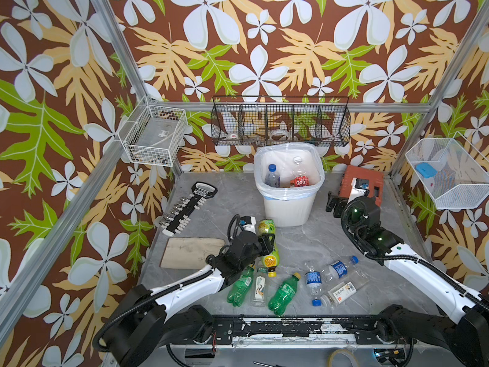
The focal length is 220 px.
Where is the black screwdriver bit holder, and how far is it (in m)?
(172, 224), 1.014 m
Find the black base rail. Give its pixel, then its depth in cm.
(234, 331), 76.3 cm
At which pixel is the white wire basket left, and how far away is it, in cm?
(152, 135), 86.5 cm
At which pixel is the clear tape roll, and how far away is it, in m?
(278, 133), 0.997 m
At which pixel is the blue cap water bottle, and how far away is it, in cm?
(338, 269), 84.3 cm
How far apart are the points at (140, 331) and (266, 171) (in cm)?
68.1
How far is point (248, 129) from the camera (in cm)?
101.5
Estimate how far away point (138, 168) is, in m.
0.90
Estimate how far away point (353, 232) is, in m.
0.64
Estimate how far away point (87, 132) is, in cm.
64.9
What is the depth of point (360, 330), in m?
0.76
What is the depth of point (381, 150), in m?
1.15
